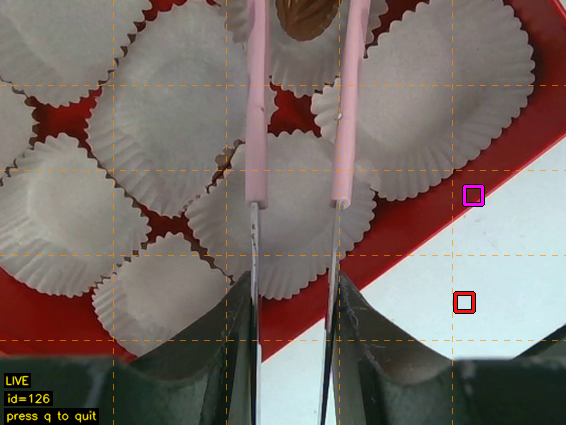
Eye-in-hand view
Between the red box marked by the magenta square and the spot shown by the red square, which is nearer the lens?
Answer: red box marked by the magenta square
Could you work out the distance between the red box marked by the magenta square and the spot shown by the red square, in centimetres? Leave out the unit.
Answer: 11.4
